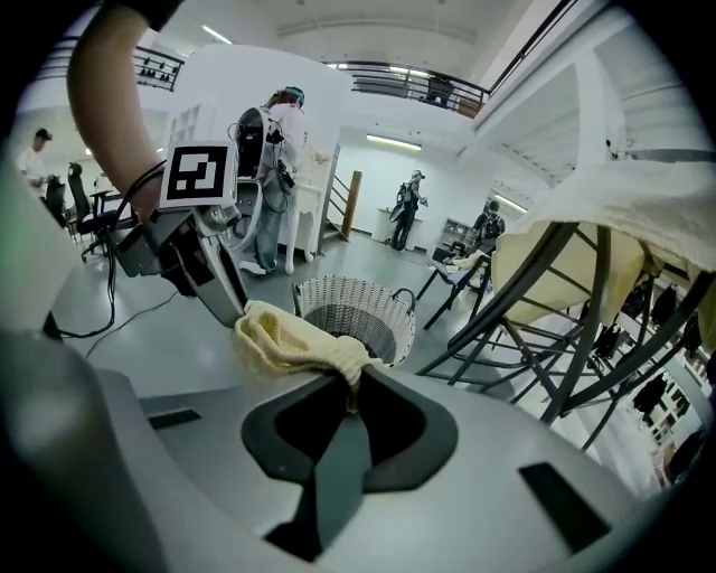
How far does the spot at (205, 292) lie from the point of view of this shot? about 5.1 inches
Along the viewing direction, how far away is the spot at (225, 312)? about 5.7 inches
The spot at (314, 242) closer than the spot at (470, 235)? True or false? true
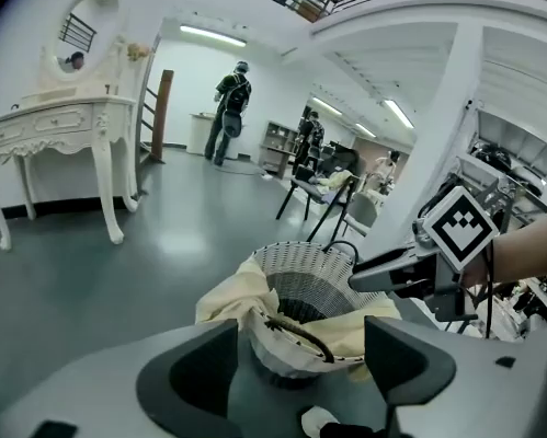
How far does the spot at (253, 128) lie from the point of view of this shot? about 141.2 inches
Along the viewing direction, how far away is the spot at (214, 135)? about 107.7 inches
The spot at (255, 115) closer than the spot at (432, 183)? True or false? false
